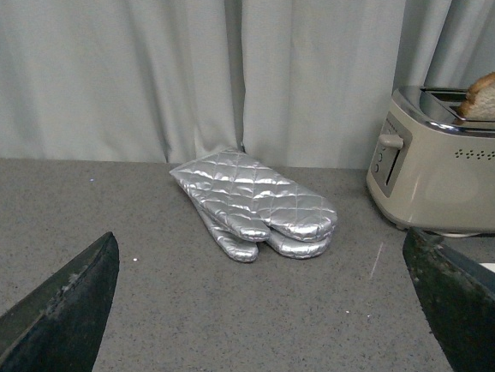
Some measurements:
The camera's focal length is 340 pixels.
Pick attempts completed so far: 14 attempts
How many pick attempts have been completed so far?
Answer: 14 attempts
How far do I shift left or right to line up with the toaster near column 434, row 168?
Answer: 273 mm to the right.
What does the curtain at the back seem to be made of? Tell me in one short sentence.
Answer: It seems to be made of fabric.
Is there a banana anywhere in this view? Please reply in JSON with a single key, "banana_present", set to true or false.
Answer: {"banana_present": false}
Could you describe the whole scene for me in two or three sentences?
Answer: A pair of shiny silver quilted mitts lies on a speckled grey surface in front of a pale curtain. On the right is a cream and metal toaster with bread sticking out of the top. Two dark gripper fingers reach in from the lower corners.
200 mm forward along the gripper axis — would that still leave it short of the toaster near column 434, row 168? Return a boolean.
Answer: True
